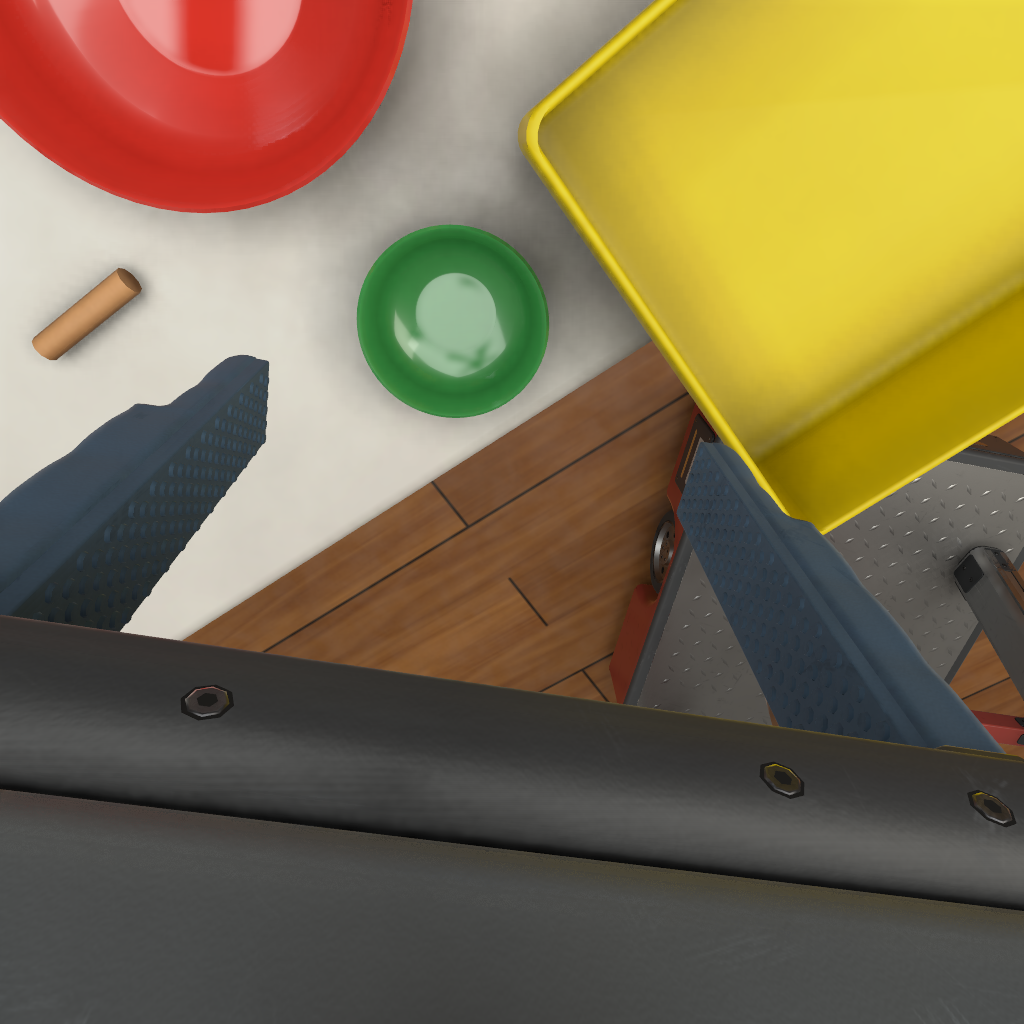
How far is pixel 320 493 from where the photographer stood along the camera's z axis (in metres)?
0.417

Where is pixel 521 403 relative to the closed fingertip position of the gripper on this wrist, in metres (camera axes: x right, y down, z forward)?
(0.013, -0.039, 0.189)

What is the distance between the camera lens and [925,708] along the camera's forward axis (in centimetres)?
11.1

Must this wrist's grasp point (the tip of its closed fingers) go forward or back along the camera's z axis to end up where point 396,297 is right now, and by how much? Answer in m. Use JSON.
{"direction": "forward", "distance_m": 0.150}

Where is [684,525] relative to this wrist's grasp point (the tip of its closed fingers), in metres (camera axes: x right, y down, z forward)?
(0.058, 0.024, 0.002)

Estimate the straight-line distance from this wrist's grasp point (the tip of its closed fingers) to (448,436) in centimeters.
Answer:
19.9

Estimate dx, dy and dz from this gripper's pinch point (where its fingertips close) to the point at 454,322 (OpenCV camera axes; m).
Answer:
(-0.021, -0.076, 0.161)

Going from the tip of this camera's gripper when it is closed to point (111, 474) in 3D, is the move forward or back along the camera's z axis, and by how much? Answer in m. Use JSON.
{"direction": "back", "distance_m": 0.083}

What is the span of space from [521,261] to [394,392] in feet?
0.284

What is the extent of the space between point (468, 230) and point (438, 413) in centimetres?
8.7

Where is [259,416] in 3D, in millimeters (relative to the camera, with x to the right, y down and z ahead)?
(-68, -26, 194)

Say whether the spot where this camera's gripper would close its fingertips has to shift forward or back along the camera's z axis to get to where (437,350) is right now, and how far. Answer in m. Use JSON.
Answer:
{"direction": "forward", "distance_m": 0.167}

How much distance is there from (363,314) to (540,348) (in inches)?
3.32

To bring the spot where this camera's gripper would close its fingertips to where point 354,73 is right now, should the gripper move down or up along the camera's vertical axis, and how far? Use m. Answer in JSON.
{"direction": "up", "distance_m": 0.163}

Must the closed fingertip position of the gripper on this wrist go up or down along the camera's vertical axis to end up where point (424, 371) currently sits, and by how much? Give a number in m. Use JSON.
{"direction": "up", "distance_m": 0.052}

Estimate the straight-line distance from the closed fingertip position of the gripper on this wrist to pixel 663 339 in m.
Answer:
0.119

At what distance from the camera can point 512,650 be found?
4.623ft

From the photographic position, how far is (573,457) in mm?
1227

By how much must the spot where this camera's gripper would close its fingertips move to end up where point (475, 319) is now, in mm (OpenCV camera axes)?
(-11, -77, 160)

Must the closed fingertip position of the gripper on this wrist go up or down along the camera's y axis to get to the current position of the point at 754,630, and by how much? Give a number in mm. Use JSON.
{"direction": "down", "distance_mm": 46}
